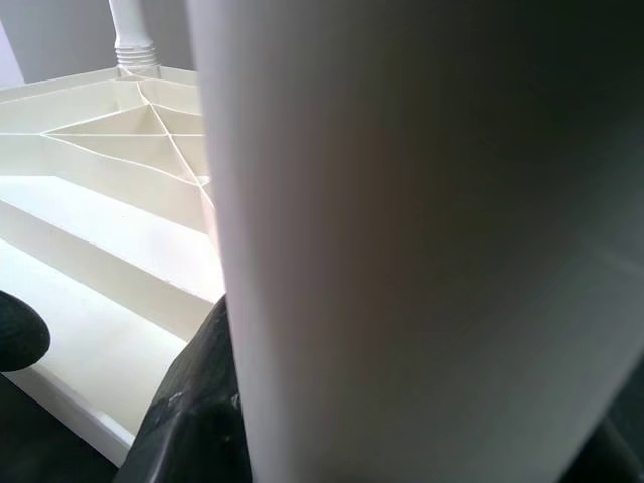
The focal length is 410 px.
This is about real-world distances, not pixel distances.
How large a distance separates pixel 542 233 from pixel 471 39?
25mm

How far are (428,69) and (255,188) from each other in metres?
0.03

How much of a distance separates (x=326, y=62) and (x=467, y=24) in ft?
0.05

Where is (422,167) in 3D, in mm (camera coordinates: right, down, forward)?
(13, -9, 51)

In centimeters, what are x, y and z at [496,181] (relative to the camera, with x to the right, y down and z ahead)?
(2.2, -0.7, 5.0)

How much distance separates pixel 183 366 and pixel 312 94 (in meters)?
0.05

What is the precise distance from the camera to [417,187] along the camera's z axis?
0.170 feet

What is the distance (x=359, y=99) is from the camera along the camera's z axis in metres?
0.05

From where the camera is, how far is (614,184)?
0.164 feet

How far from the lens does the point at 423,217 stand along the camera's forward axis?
53 millimetres

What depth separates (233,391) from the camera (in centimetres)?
6.1

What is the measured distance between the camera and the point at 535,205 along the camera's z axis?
51 millimetres

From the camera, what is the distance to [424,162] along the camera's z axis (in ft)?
0.17

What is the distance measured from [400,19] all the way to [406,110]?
0.01m

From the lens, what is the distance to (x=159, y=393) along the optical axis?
0.211 ft

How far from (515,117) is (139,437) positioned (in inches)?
2.70

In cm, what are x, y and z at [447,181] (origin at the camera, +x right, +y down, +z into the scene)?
(1.6, -0.7, 5.1)

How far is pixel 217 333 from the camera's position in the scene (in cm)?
6.7
